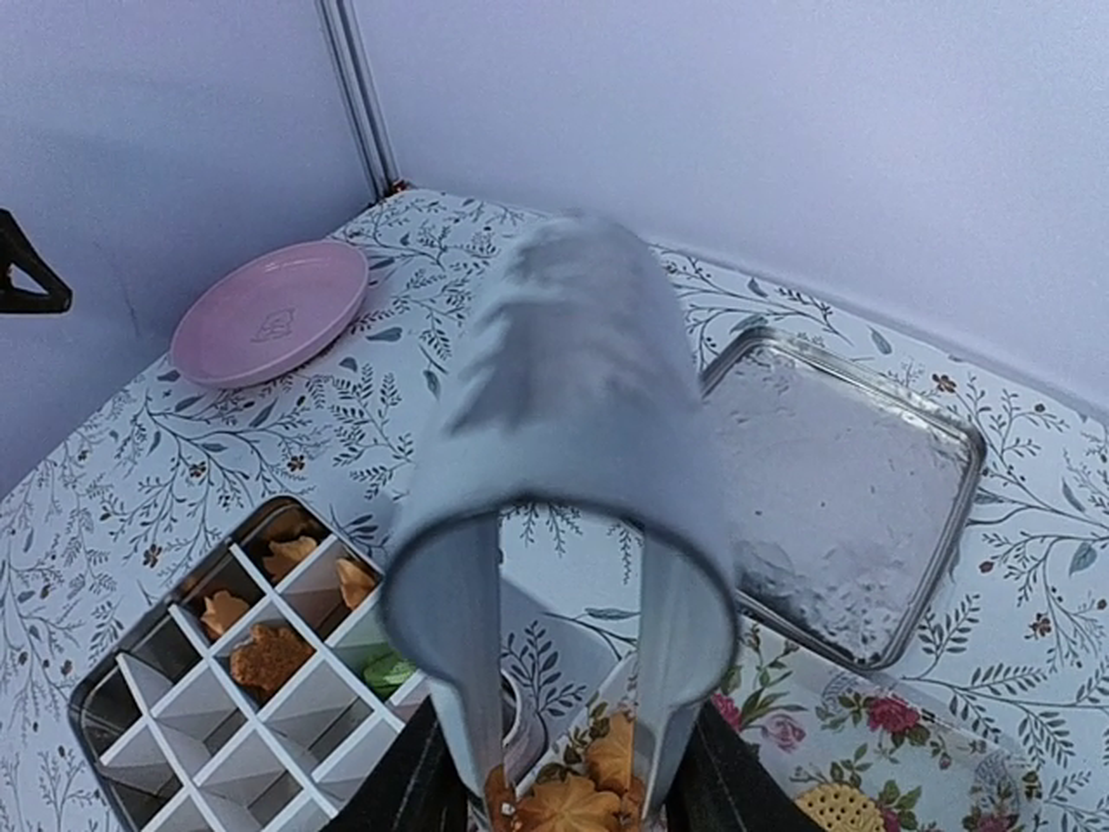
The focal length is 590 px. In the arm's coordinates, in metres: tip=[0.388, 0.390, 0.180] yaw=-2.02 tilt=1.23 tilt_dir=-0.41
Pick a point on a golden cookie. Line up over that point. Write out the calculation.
Golden cookie: pixel (837, 806)
Where the gripper would land: (612, 806)
Gap right in the picture ≈ 0.092 m
Gap up in the picture ≈ -0.014 m
Picture right, in the arm's axes = (cos(yaw), sin(yaw)) = (cos(-2.02), sin(-2.02)) = (-0.434, -0.901)
Picture up, in the arm's axes = (-sin(yaw), cos(yaw)) = (0.901, -0.434)
Move = gap right · picture right + gap up · picture up = 0.092 · (-0.434, -0.901) + (-0.014) · (0.901, -0.434) = (-0.053, -0.077) m
Goal = tip + move = (0.388, 0.390) + (-0.053, -0.077) = (0.335, 0.313) m
Distance to move = √((-0.053)² + (-0.077)²) = 0.093 m
Lined up to begin with (within 0.02 m)? 0.093 ≥ 0.02, so no
